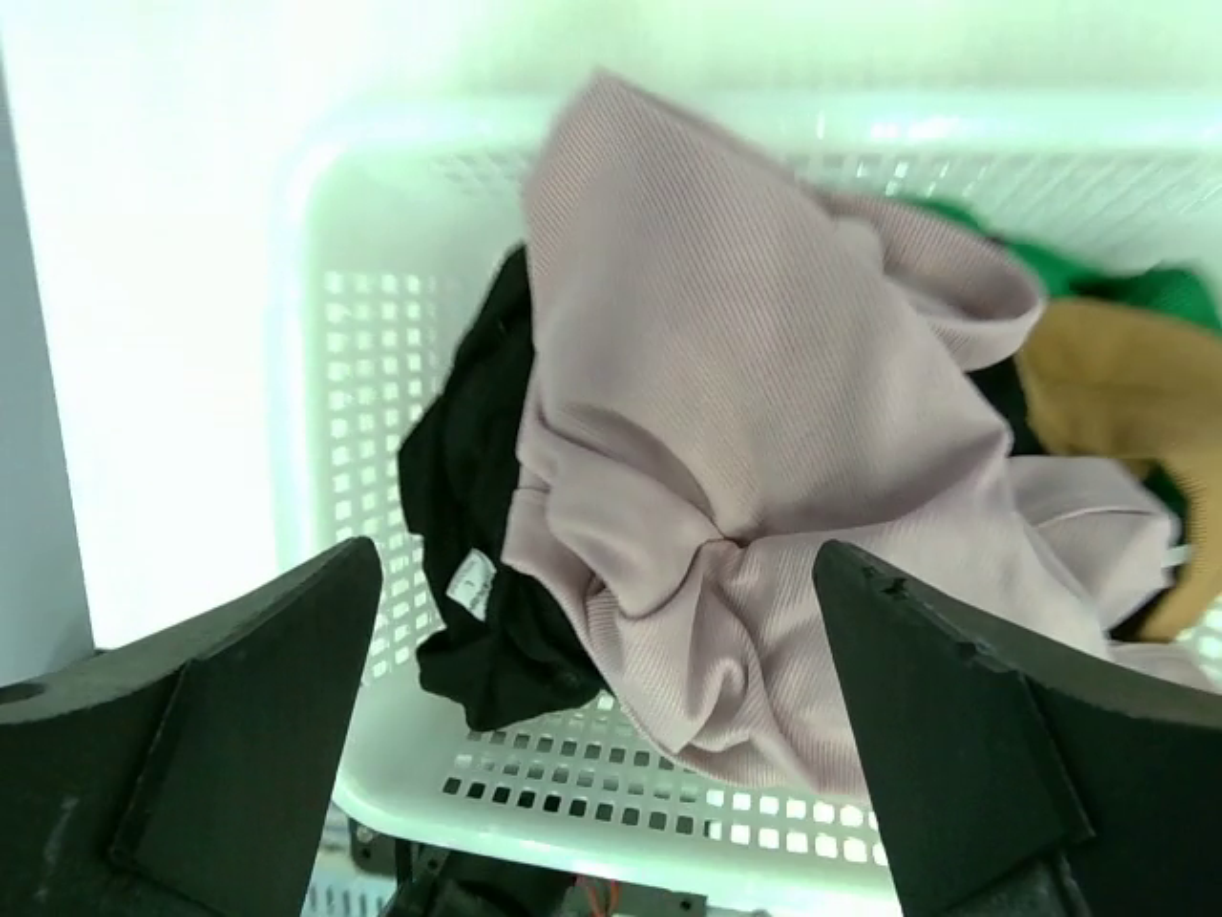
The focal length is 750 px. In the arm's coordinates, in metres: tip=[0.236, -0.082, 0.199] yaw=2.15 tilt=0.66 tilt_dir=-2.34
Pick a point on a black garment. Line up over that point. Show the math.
Black garment: at (516, 667)
Where the gripper would land: (640, 495)
Gap right in the image ≈ -0.054 m
Gap up in the image ≈ -0.086 m
Image right, in the arm's axes = (cos(yaw), sin(yaw)) = (cos(2.15), sin(2.15)) = (-0.547, 0.837)
Image up, in the arm's axes = (-sin(yaw), cos(yaw)) = (-0.837, -0.547)
Move = gap right × image right + gap up × image up = -0.054 × (-0.547, 0.837) + (-0.086) × (-0.837, -0.547) = (0.102, 0.002) m
New position = tip + move = (0.236, -0.082) + (0.102, 0.002) = (0.338, -0.080) m
Distance to move = √(0.102² + 0.002²) = 0.102 m
Lined up before moving (within 0.02 m)? 0.102 ≥ 0.02, so no
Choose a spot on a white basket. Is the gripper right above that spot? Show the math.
White basket: at (401, 224)
Where the gripper would land: (640, 495)
Gap right in the image ≈ -0.104 m
Gap up in the image ≈ 0.077 m
Image right, in the arm's axes = (cos(yaw), sin(yaw)) = (cos(2.15), sin(2.15)) = (-0.547, 0.837)
Image up, in the arm's axes = (-sin(yaw), cos(yaw)) = (-0.837, -0.547)
Move = gap right × image right + gap up × image up = -0.104 × (-0.547, 0.837) + 0.077 × (-0.837, -0.547) = (-0.008, -0.129) m
New position = tip + move = (0.236, -0.082) + (-0.008, -0.129) = (0.228, -0.211) m
Distance to move = √((-0.008)² + (-0.129)²) = 0.129 m
Lined up (within 0.02 m)? 0.129 ≥ 0.02, so no
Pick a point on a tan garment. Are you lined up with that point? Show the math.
Tan garment: at (1121, 383)
Where the gripper would land: (640, 495)
Gap right in the image ≈ 0.137 m
Gap up in the image ≈ 0.029 m
Image right, in the arm's axes = (cos(yaw), sin(yaw)) = (cos(2.15), sin(2.15)) = (-0.547, 0.837)
Image up, in the arm's axes = (-sin(yaw), cos(yaw)) = (-0.837, -0.547)
Move = gap right × image right + gap up × image up = 0.137 × (-0.547, 0.837) + 0.029 × (-0.837, -0.547) = (-0.099, 0.099) m
New position = tip + move = (0.236, -0.082) + (-0.099, 0.099) = (0.137, 0.017) m
Distance to move = √((-0.099)² + 0.099²) = 0.140 m
Lined up (within 0.02 m)? 0.140 ≥ 0.02, so no
